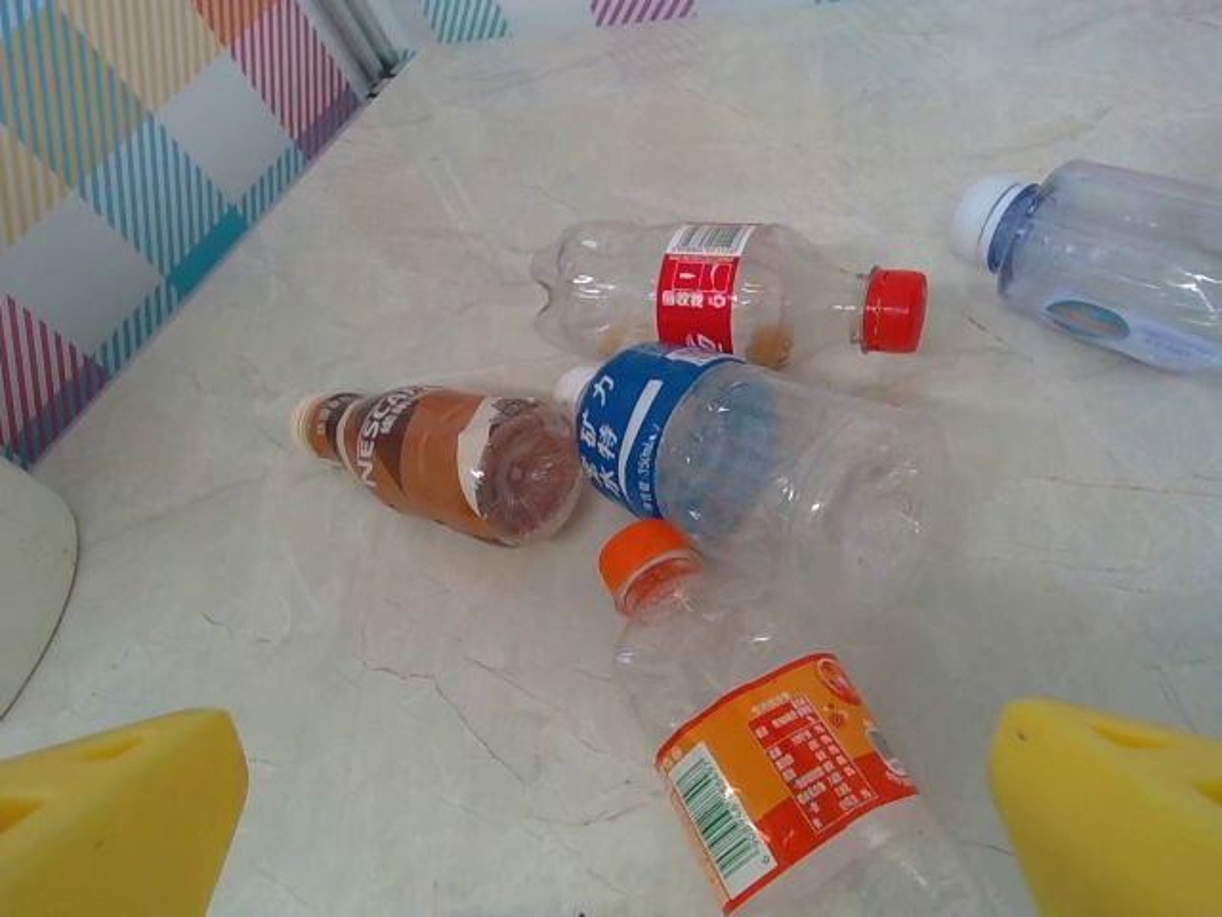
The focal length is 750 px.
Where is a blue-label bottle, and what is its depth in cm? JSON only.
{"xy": [736, 459], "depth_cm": 22.7}
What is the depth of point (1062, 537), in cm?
24.1
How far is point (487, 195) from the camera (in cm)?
48.1
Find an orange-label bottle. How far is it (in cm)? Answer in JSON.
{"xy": [785, 767], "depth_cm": 17.9}
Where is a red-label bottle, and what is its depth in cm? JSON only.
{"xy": [736, 297], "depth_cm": 27.7}
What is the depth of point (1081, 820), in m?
0.077
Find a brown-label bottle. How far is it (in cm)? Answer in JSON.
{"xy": [449, 459], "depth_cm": 26.9}
